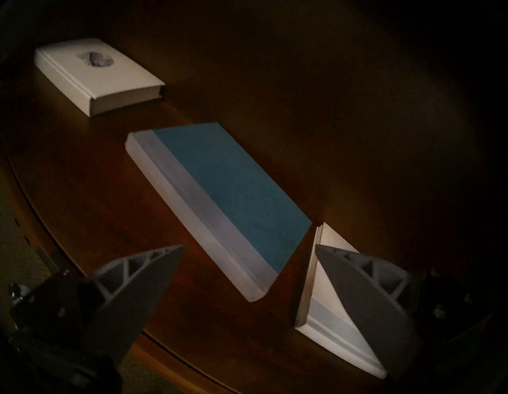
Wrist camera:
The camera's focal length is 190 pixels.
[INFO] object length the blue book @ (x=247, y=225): 24 centimetres
